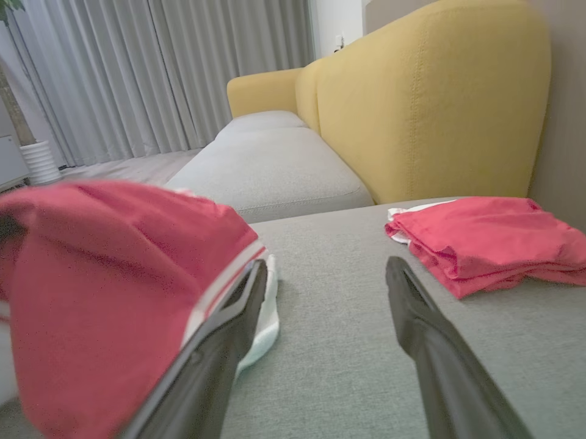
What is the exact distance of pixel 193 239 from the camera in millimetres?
234

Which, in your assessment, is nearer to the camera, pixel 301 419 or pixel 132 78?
pixel 301 419

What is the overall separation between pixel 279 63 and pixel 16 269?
3.724m

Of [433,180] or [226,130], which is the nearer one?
[433,180]

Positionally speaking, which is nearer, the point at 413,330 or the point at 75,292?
the point at 413,330

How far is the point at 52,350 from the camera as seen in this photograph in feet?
0.530

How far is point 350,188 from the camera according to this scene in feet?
2.268

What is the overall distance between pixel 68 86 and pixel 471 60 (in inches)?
161.12

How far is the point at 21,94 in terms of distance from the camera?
3.184m

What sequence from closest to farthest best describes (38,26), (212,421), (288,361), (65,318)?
1. (212,421)
2. (65,318)
3. (288,361)
4. (38,26)

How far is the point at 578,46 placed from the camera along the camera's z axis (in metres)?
0.490

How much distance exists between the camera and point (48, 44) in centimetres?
326.1

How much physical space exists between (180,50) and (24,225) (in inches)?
148.97

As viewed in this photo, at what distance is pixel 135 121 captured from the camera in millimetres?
3577

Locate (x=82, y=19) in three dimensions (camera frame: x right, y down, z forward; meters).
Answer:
(-2.077, -1.978, 3.210)

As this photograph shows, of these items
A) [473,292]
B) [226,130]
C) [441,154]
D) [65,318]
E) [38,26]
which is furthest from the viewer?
[38,26]

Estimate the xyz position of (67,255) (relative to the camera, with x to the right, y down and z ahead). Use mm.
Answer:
(-127, 21, 178)

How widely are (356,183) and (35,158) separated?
10.789 feet

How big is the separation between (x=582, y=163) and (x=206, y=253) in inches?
26.78

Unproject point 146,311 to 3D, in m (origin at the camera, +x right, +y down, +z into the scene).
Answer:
(-0.091, 0.058, 0.192)

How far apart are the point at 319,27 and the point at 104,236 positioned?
3.237m

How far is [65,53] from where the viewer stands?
10.831 ft

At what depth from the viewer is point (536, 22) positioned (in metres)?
0.503
